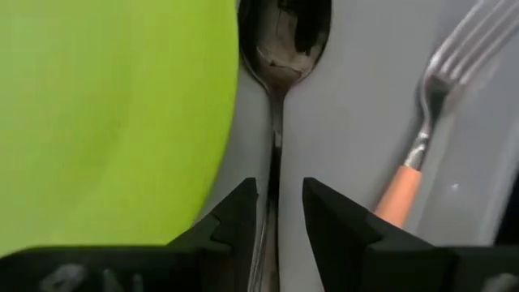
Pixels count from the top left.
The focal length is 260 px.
<question>Which side is the dark spoon seen at x=282, y=40 on compared to the orange-handled fork seen at x=422, y=139 in the image, right or left?
a: right
b: left</question>
<answer>b: left</answer>
<question>For reaching the orange-handled fork seen at x=422, y=139, does the dark spoon seen at x=282, y=40 go up or down in the picture?
a: down
b: up</question>
<answer>a: down</answer>
<question>Is it true that advancing the gripper 7.2 centimeters would make its fingertips overshoot the dark spoon seen at x=282, y=40?
a: Yes
b: No</question>
<answer>a: Yes</answer>
